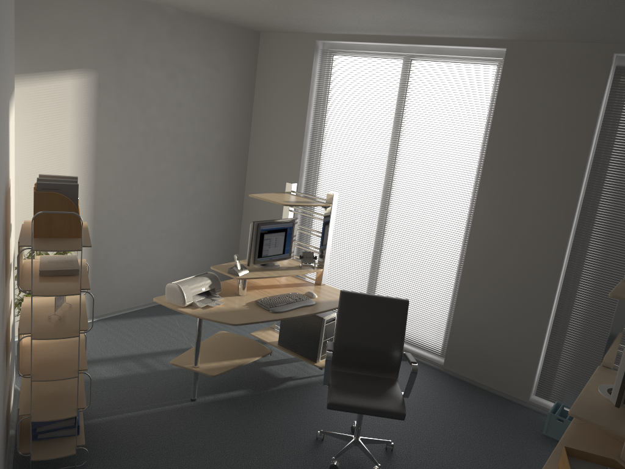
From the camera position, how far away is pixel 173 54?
5241mm

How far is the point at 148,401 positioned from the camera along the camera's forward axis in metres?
4.02

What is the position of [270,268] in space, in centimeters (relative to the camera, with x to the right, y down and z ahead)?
(-36, 29, 457)

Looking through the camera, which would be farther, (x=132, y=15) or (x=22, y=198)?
(x=132, y=15)

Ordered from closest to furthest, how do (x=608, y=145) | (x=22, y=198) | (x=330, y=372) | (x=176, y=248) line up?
(x=330, y=372), (x=608, y=145), (x=22, y=198), (x=176, y=248)

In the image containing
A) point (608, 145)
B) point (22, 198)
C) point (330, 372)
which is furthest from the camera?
point (22, 198)

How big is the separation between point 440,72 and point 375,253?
6.03 ft

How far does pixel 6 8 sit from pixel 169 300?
6.93 feet

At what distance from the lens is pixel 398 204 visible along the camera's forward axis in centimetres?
530

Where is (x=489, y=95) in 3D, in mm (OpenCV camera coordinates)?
(1524, -1194, 4652)

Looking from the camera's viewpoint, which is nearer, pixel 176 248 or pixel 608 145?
pixel 608 145

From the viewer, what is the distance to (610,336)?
3441 millimetres

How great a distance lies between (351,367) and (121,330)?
2.46 metres

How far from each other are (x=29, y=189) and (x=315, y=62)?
9.96ft

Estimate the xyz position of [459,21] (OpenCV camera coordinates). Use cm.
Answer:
(107, -154, 391)

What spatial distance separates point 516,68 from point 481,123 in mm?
524

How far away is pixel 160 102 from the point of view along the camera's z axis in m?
5.26

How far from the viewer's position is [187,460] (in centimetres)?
344

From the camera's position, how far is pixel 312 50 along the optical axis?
18.6ft

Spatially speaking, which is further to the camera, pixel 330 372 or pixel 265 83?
pixel 265 83

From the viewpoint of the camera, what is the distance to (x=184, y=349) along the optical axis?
16.0ft

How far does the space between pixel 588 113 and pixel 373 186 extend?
2041 mm

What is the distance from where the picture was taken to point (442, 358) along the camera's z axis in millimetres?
5276
